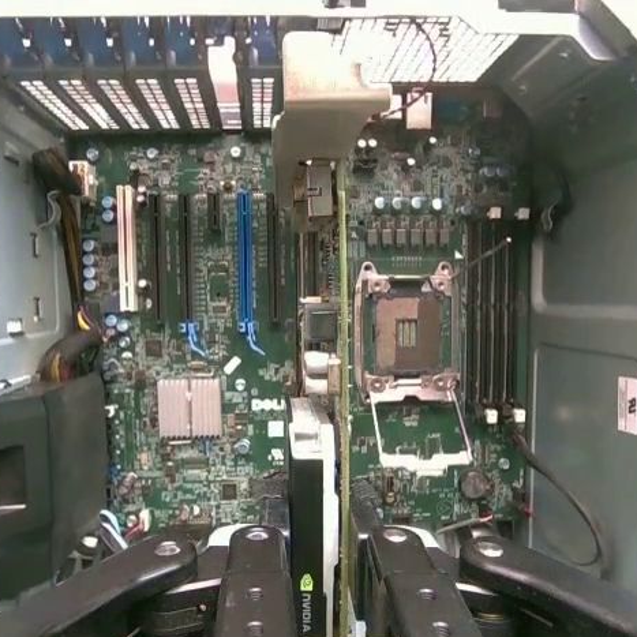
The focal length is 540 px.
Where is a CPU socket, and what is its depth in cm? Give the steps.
Position in the image: (401, 310)
Opposite edges: (406, 276), (406, 398)
Size in pixels = 398 - 276 = 122 px
Physical size ~ 8.8 cm
Depth = focal length * physical size / size in pixels = 540 * 8.8 / 122 = 39.0 cm
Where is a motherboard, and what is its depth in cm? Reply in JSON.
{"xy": [213, 296], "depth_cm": 38.4}
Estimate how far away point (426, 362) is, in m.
0.391
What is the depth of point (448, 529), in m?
0.383
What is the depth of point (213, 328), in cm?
38.6
